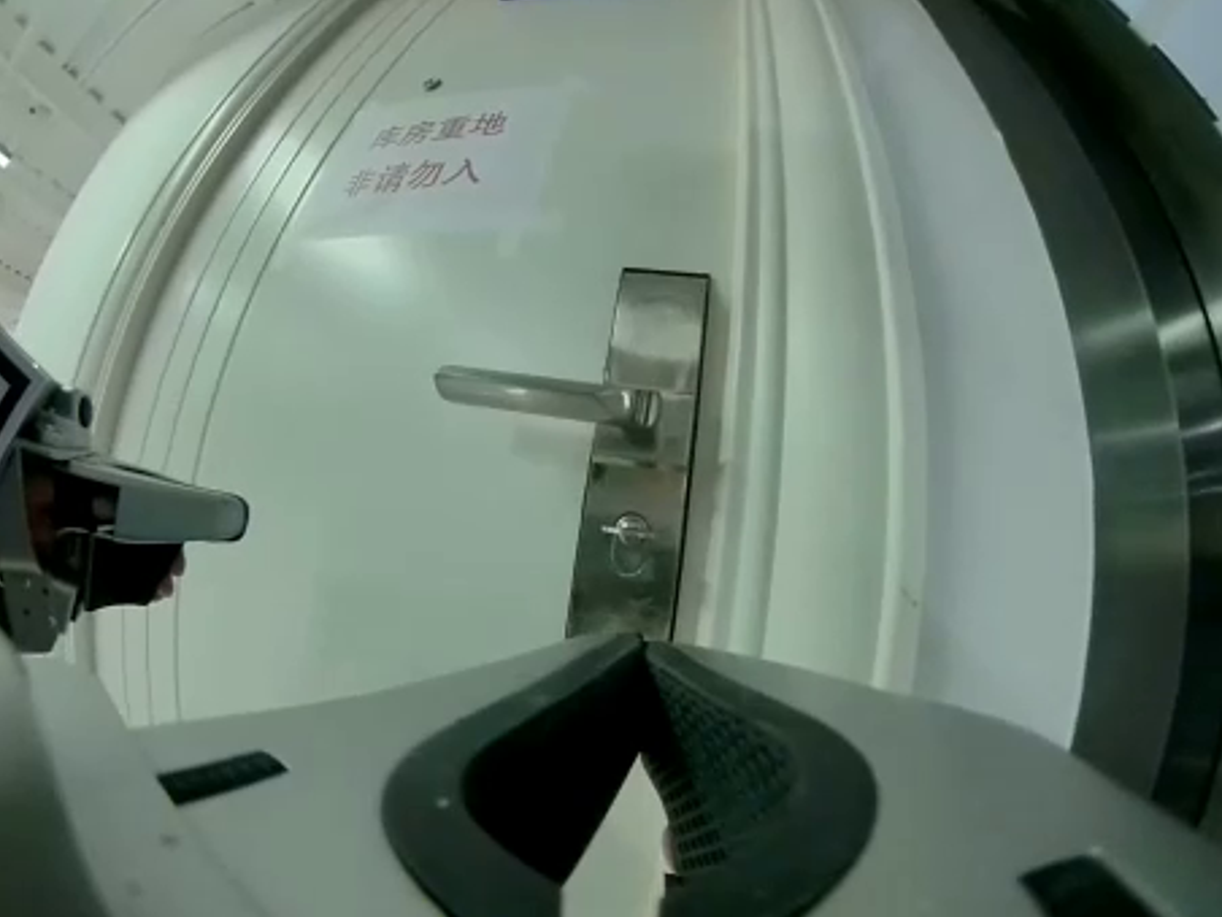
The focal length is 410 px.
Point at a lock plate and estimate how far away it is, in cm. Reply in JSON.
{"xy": [639, 474], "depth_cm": 26.6}
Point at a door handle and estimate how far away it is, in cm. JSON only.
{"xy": [596, 401], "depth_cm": 21.7}
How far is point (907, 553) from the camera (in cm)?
20.1
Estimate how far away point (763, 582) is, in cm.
22.0
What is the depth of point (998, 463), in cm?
23.5
